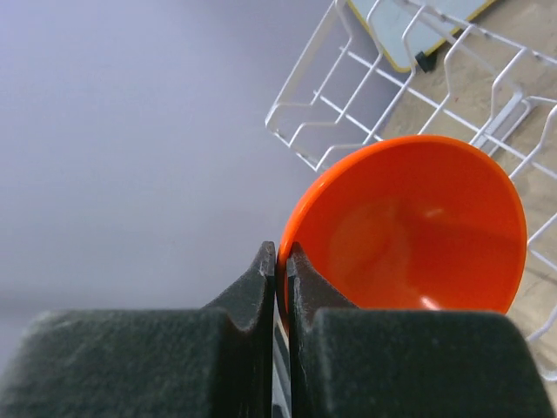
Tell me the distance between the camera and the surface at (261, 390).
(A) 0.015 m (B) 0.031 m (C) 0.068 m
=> C
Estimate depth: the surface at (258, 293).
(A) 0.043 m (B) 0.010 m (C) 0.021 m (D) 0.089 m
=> D
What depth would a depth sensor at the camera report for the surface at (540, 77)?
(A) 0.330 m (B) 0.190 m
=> A
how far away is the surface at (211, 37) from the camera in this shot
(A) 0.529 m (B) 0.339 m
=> A
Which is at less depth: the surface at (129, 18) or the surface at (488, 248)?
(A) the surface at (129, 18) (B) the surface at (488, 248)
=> B
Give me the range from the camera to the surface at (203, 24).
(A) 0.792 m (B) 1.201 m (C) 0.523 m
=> C
